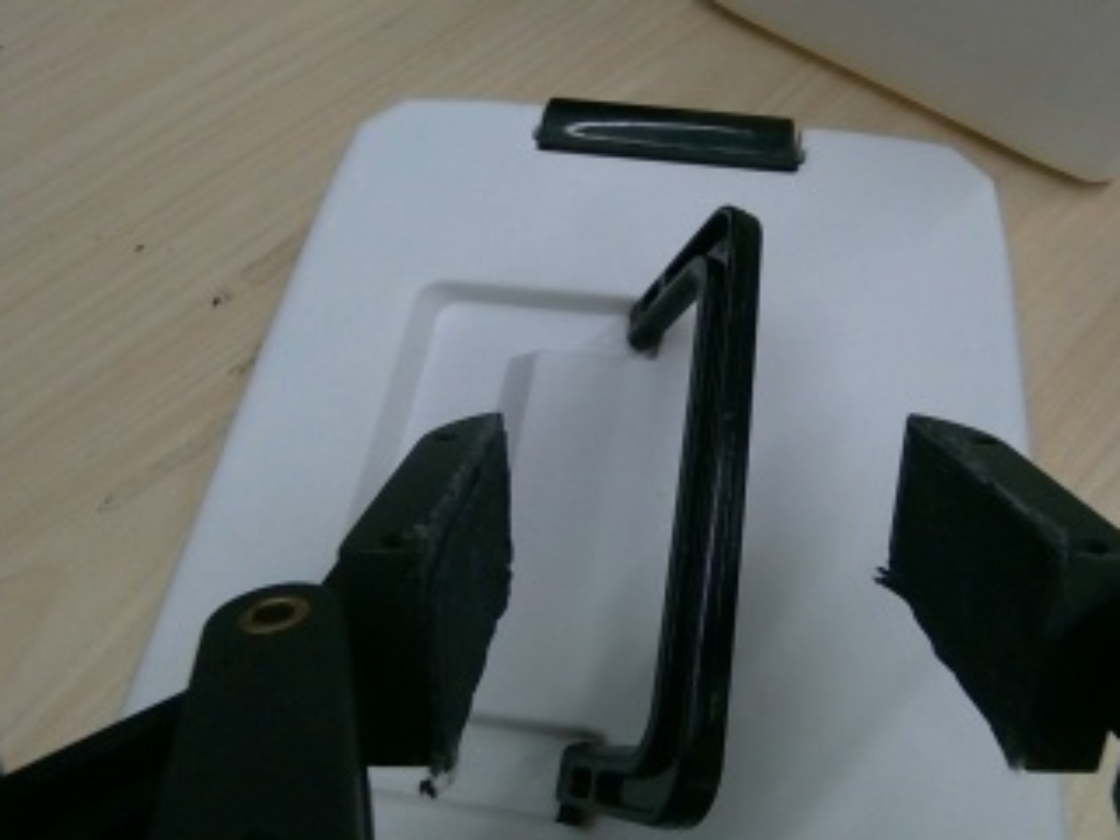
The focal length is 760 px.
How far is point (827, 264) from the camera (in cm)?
18.6
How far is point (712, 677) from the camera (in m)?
0.104
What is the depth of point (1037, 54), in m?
0.200
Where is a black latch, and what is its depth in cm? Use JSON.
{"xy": [677, 131], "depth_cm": 19.9}
